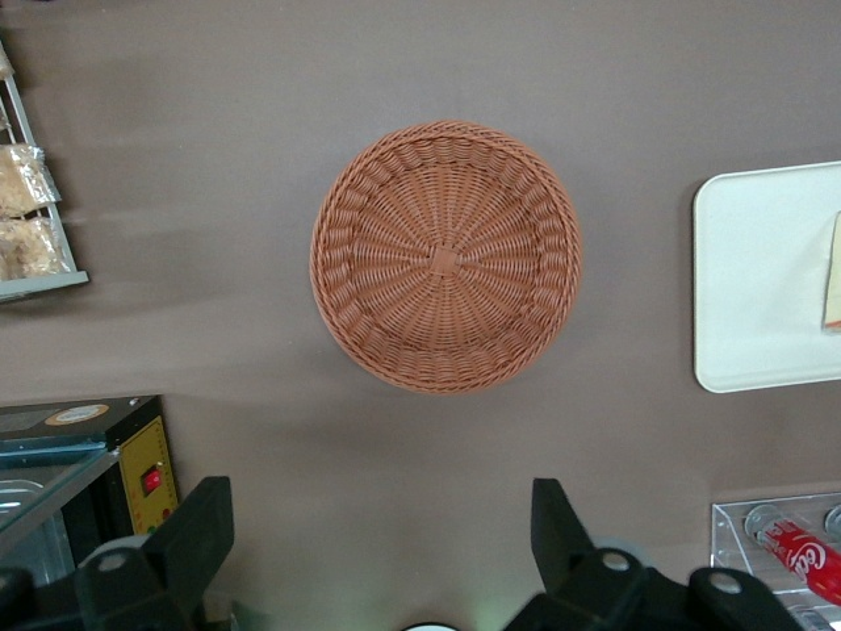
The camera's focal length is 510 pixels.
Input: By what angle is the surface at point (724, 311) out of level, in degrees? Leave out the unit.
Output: 1
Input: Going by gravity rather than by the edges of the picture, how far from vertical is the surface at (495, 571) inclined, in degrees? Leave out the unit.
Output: 90
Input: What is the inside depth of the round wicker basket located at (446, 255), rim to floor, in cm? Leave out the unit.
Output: 4.6
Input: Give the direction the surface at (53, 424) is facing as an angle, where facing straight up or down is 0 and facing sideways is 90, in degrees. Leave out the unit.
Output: 89
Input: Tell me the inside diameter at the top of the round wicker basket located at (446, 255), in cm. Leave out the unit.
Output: 27.4
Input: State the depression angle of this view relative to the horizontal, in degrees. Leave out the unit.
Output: 79
